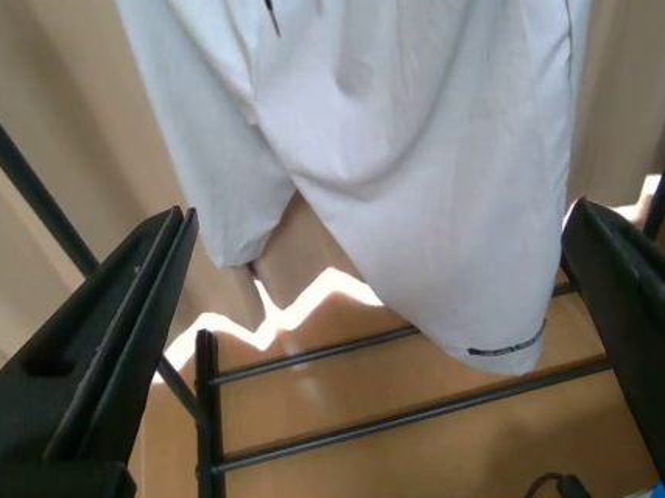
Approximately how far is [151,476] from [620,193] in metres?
1.092

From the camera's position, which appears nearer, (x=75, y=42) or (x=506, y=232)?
(x=506, y=232)

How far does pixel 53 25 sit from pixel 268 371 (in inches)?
27.38

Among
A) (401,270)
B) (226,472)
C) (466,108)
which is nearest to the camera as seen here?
(466,108)

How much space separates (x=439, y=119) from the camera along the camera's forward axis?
395 mm

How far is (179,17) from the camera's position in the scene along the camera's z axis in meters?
0.496

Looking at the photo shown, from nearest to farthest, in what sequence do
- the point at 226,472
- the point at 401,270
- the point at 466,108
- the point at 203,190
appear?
the point at 466,108 → the point at 401,270 → the point at 203,190 → the point at 226,472

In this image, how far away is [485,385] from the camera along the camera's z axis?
0.940 metres

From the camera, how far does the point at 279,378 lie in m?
1.024

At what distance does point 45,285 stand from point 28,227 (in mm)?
130

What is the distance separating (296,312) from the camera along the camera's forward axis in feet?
3.534

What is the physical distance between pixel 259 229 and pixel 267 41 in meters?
0.394

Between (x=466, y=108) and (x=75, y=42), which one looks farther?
(x=75, y=42)

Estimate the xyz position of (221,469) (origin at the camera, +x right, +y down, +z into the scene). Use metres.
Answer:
(-0.196, 0.387, 0.902)

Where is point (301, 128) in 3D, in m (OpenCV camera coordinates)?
(-0.031, -0.118, 0.501)

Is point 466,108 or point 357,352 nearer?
point 466,108

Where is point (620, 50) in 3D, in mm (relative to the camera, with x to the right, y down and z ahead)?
(465, -321, 813)

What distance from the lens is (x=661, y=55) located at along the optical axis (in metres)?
0.841

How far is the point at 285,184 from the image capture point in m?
0.763

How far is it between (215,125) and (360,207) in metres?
0.255

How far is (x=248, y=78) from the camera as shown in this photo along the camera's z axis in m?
0.499

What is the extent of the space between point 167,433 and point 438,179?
0.801m

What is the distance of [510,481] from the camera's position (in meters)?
0.825
